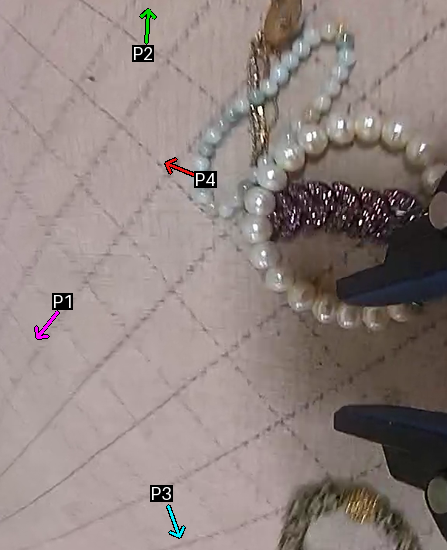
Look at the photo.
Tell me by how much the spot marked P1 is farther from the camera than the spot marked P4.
Approx. 2.9 inches
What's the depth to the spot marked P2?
Approx. 6.8 inches
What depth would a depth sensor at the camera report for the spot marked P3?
Approx. 8.9 inches
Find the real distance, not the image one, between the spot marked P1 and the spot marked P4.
Approx. 5.3 inches
